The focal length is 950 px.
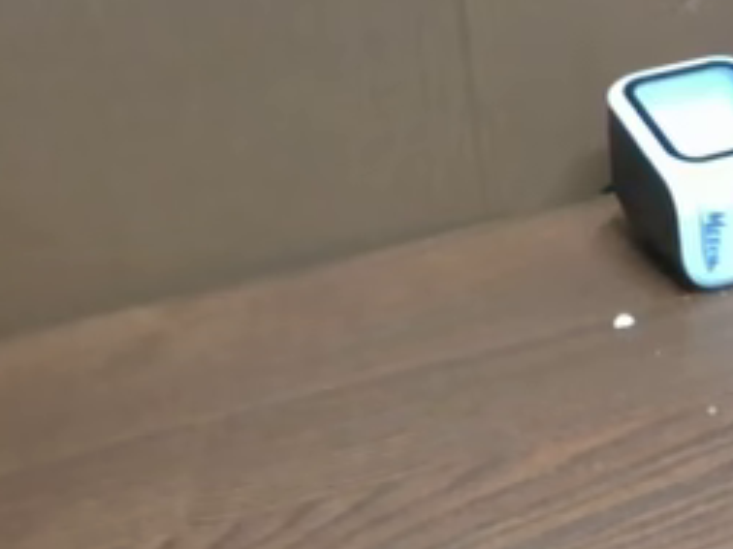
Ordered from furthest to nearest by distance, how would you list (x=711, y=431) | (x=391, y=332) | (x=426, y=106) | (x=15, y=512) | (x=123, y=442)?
(x=426, y=106) > (x=391, y=332) > (x=123, y=442) > (x=15, y=512) > (x=711, y=431)

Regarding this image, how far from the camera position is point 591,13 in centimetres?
61.0

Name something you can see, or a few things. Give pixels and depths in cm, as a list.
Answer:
- scanner (728, 175): 48.9 cm
- brown cardboard wall (132, 33): 57.0 cm

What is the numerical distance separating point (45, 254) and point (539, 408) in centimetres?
34.9

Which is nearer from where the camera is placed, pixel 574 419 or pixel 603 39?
pixel 574 419

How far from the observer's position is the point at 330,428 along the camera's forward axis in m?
0.450

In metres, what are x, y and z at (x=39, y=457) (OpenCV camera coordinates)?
(-0.167, 0.094, 0.471)

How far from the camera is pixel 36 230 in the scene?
1.995 ft

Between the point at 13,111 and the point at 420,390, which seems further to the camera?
the point at 13,111

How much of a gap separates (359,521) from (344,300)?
208 mm

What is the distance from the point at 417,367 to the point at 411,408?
38mm

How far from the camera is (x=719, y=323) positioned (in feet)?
1.559

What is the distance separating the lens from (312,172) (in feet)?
2.041

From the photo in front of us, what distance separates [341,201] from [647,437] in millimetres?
293

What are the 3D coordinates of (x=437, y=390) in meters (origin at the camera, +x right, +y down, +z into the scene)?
(0.035, 0.058, 0.464)

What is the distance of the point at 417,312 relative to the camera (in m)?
0.543

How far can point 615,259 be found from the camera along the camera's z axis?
560 mm

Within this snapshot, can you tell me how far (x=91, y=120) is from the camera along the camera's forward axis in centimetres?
58.6
